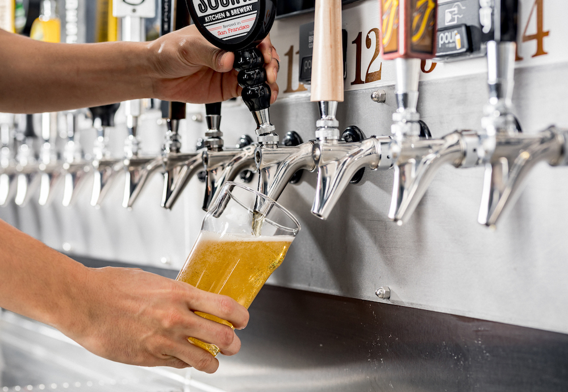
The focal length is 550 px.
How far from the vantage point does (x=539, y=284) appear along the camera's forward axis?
57 centimetres

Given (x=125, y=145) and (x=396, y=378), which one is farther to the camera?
(x=125, y=145)

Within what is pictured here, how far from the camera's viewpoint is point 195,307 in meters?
0.53

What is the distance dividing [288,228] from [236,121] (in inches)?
15.8

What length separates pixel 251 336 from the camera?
930 millimetres

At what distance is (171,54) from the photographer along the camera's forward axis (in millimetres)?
795

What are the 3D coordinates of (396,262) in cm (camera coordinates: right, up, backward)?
(14, -8, -70)

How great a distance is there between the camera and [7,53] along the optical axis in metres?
0.91

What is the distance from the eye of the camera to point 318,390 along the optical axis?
80 cm

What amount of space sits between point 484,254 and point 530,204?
77 millimetres

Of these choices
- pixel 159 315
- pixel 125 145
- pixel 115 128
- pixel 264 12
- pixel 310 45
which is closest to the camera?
pixel 159 315

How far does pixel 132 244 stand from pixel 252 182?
44 cm

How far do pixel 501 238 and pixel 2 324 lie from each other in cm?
141

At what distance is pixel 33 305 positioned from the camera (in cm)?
53

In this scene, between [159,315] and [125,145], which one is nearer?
[159,315]

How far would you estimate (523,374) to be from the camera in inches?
23.0

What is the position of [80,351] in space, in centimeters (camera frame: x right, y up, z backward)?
(-46, -36, -125)

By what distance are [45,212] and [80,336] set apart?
1.04 meters

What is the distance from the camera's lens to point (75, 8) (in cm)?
127

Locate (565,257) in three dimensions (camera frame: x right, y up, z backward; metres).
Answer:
(0.28, -0.06, -0.55)

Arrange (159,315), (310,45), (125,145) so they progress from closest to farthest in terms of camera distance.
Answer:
(159,315)
(310,45)
(125,145)

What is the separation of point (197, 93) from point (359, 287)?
14.8 inches
